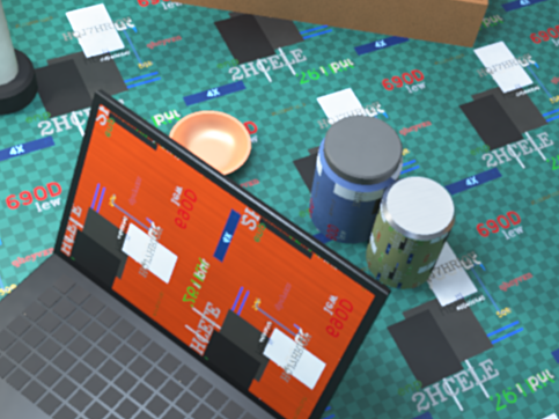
- What's the distance to the jar at [353, 177] from the camera position?
- Maybe 0.854 m.
- What's the distance to the laptop at [145, 346] from the camera position?
- Maybe 0.866 m.
- What's the distance to the can at [410, 232] from the camera position?
- Maybe 0.840 m.
- What's the distance to the bowl at [214, 139] from the camera position?
- Maybe 1.012 m.
- What's the distance to point [306, 259] from the camera position?
- Maybe 0.749 m.
- What's the distance to point [129, 374] from the camera position?
- Maybe 0.849 m.
